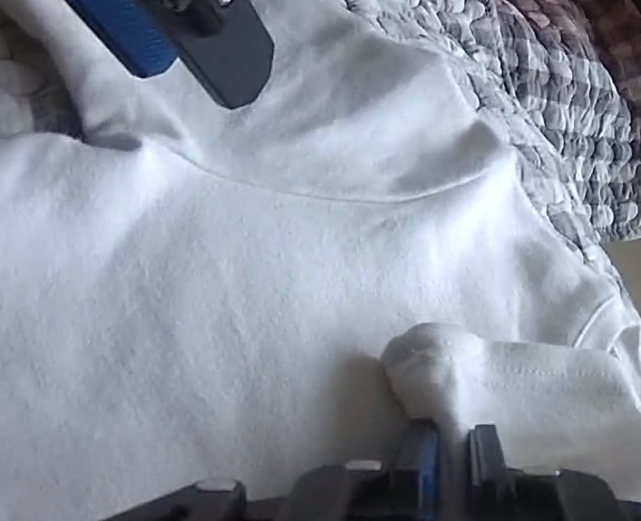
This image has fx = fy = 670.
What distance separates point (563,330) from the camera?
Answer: Roughly 215 mm
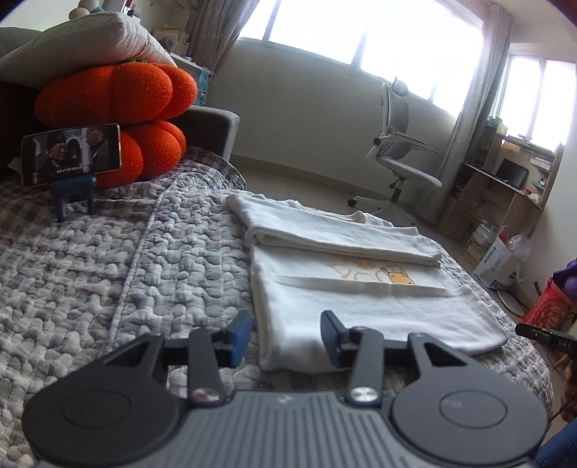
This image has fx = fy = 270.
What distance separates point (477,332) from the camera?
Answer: Roughly 302 mm
